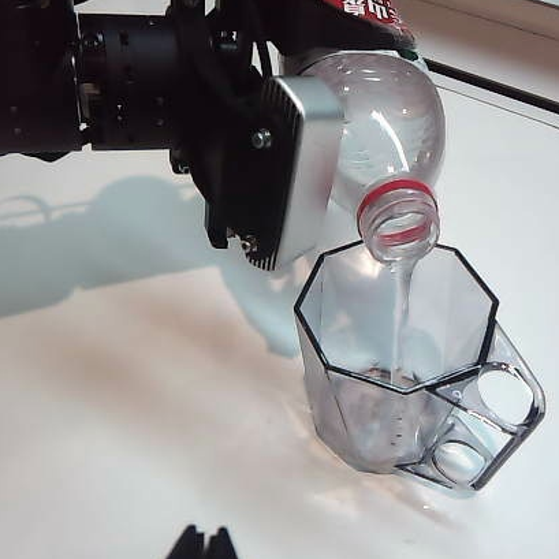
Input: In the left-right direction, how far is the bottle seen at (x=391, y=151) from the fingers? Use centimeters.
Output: right by 5.3
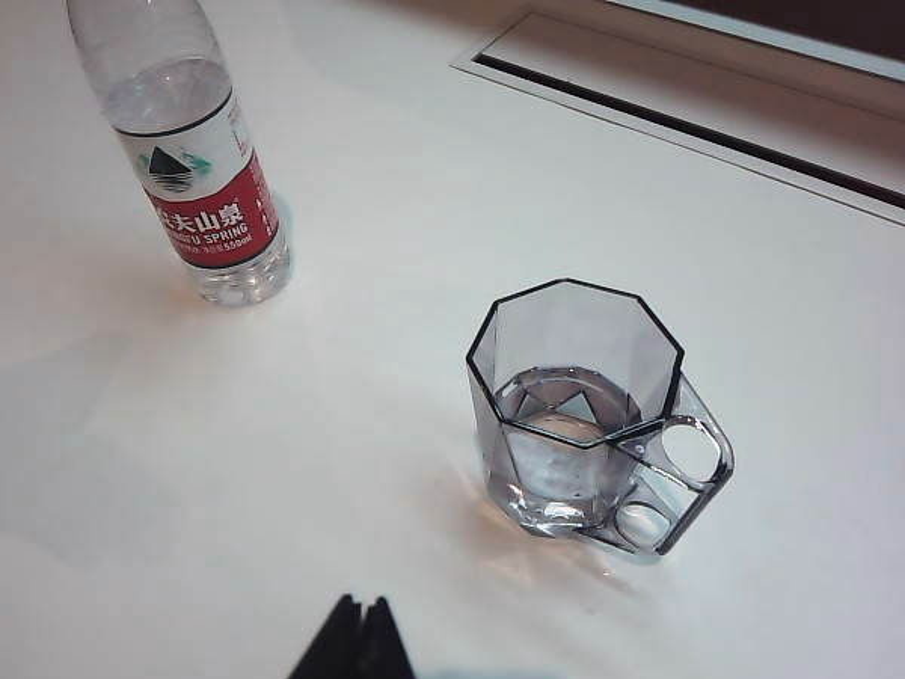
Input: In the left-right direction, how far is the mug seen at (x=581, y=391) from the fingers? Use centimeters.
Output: right by 7.8
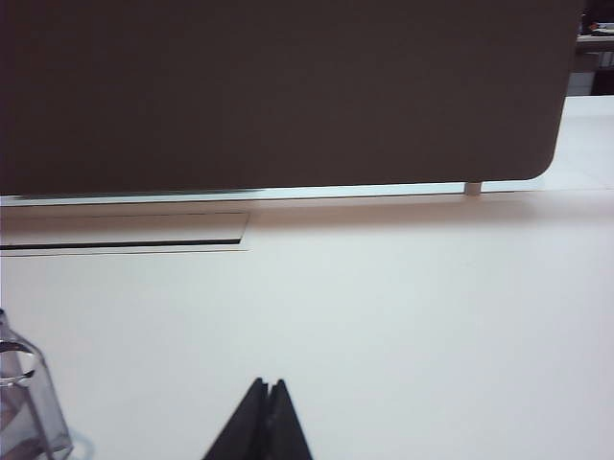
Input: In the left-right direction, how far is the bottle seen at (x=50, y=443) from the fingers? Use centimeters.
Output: left by 13.2
